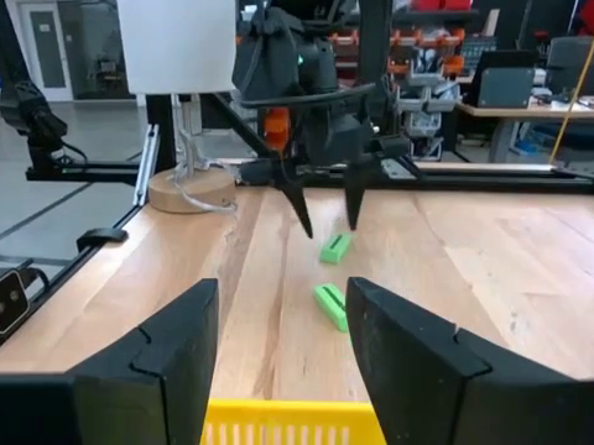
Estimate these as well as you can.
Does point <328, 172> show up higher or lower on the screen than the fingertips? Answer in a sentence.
Point <328, 172> is higher in the photo.
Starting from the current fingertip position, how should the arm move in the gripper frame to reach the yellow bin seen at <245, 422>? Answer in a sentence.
I'd say 0.9 cm to the left, 11.0 cm down and 6.0 cm forward.
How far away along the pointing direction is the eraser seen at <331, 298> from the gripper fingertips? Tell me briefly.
22.8 cm from the fingertips.
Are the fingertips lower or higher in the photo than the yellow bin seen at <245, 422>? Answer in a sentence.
The fingertips are higher in the photo.
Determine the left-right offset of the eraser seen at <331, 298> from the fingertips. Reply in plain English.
Roughly 7.1 cm to the right for the eraser seen at <331, 298>.
